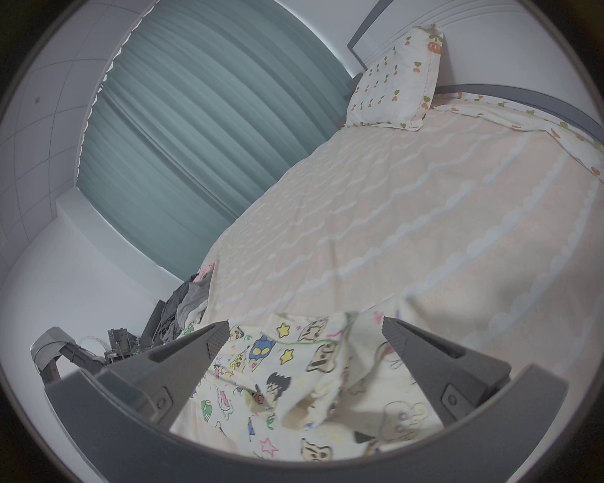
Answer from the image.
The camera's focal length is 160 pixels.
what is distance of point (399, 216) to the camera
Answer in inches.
8.7
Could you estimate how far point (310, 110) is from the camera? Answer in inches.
44.9
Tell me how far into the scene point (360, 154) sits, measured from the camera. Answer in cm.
46.5
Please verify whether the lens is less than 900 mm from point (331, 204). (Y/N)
Y
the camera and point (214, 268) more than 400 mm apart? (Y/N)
Y
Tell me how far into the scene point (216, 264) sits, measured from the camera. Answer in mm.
822
